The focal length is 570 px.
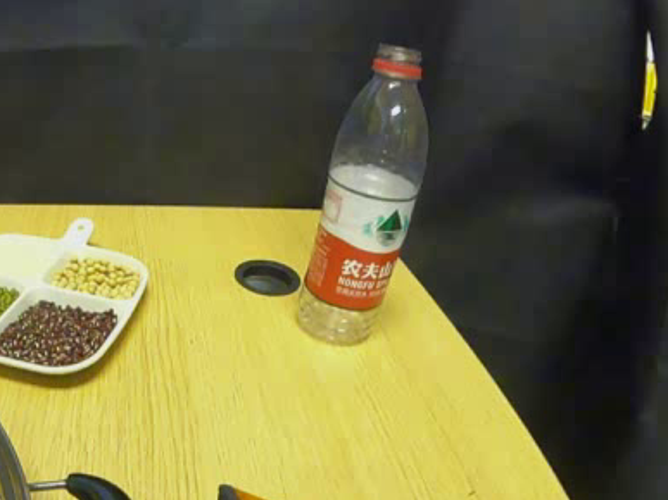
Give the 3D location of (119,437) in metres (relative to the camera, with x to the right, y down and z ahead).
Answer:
(-0.114, 0.122, 0.279)

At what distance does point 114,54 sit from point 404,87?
1.046 feet

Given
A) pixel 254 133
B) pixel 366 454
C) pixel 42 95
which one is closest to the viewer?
pixel 366 454

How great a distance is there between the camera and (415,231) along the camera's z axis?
0.69 metres

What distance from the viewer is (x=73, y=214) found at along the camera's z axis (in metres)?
0.52

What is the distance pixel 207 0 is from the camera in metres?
0.51

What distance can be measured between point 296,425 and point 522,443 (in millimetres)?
164

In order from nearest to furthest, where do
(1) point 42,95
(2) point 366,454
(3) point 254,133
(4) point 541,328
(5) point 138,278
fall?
(2) point 366,454, (5) point 138,278, (1) point 42,95, (3) point 254,133, (4) point 541,328

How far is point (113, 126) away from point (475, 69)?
1.400ft

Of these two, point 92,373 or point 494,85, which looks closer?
point 92,373

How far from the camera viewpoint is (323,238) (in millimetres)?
386

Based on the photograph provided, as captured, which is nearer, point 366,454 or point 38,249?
point 366,454

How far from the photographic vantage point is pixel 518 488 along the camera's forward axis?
12.33 inches

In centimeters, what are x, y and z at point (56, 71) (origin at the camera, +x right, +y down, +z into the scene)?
(-26.4, -21.3, 48.4)

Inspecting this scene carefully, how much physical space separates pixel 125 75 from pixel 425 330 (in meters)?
0.40

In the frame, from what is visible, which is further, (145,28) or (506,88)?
(506,88)

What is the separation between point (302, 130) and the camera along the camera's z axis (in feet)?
1.98

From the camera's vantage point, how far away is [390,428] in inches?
13.45

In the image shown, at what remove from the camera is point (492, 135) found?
657mm

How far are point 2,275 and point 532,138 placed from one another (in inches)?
24.22

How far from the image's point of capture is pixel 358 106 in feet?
1.18

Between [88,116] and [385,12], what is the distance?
35.2 centimetres

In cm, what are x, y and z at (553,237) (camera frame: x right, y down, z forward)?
(30.1, -2.1, 70.5)
